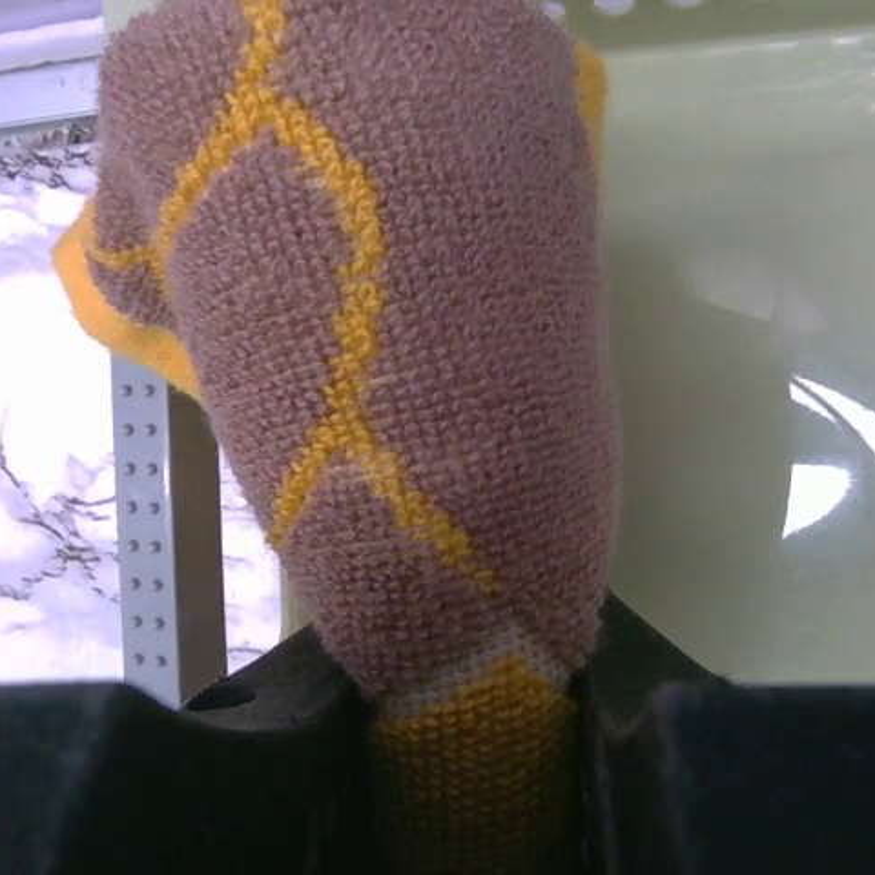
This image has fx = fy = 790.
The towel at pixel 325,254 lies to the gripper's left.
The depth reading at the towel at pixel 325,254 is 77 millimeters.
